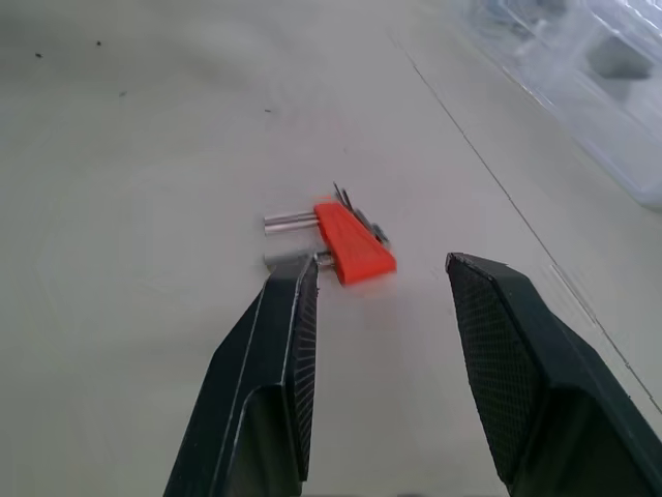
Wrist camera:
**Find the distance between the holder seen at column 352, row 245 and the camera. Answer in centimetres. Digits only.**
20.0

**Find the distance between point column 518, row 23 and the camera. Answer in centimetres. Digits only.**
40.9

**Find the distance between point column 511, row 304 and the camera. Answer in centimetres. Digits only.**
6.9

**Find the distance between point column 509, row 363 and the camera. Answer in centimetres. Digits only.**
6.7

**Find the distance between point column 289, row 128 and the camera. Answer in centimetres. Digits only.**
26.9

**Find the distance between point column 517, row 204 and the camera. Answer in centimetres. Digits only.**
29.6

